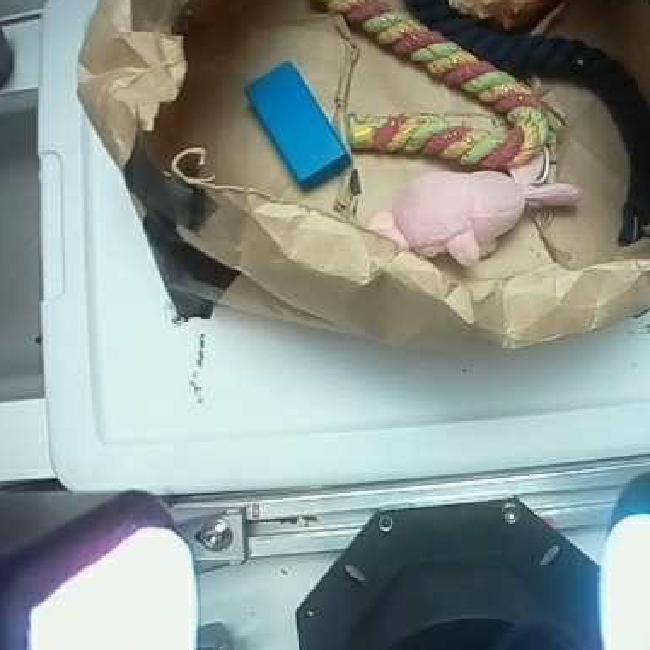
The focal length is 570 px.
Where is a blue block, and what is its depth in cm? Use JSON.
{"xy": [299, 123], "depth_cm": 28.8}
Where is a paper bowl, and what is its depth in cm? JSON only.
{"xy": [372, 277], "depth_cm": 19.2}
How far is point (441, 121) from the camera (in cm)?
28.8
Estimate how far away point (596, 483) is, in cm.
28.7
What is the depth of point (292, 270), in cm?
19.8
